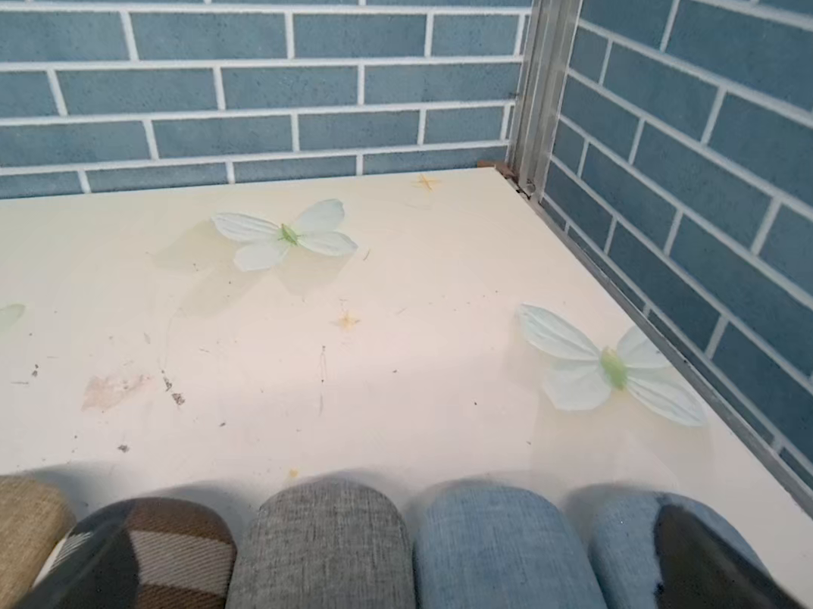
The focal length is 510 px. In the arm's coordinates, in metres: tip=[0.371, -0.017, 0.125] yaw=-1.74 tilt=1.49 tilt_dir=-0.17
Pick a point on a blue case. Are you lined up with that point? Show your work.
Blue case: at (510, 585)
Spot straight below the gripper: below the picture
Gap right in the picture ≈ 0.045 m
Gap up in the picture ≈ 0.036 m
Picture right, in the arm's axes = (cos(yaw), sin(yaw)) = (cos(-1.74), sin(-1.74)) = (-0.168, -0.986)
Picture up, in the arm's axes = (-sin(yaw), cos(yaw)) = (0.986, -0.168)
Move = gap right × picture right + gap up × picture up = 0.045 × (-0.168, -0.986) + 0.036 × (0.986, -0.168) = (0.028, -0.050) m
New position = tip + move = (0.371, -0.017) + (0.028, -0.050) = (0.399, -0.067) m
Length of the move = √(0.028² + (-0.050)²) = 0.057 m
Lined up (within 0.02 m)? 0.057 ≥ 0.02, so no
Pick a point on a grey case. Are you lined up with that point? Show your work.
Grey case: at (323, 578)
Spot straight below the gripper: below the picture
Gap right in the picture ≈ -0.018 m
Gap up in the picture ≈ 0.035 m
Picture right, in the arm's axes = (cos(yaw), sin(yaw)) = (cos(-1.74), sin(-1.74)) = (-0.168, -0.986)
Picture up, in the arm's axes = (-sin(yaw), cos(yaw)) = (0.986, -0.168)
Move = gap right × picture right + gap up × picture up = -0.018 × (-0.168, -0.986) + 0.035 × (0.986, -0.168) = (0.038, 0.012) m
New position = tip + move = (0.371, -0.017) + (0.038, 0.012) = (0.409, -0.005) m
Length of the move = √(0.038² + 0.012²) = 0.040 m
Lined up (within 0.02 m)? 0.040 ≥ 0.02, so no
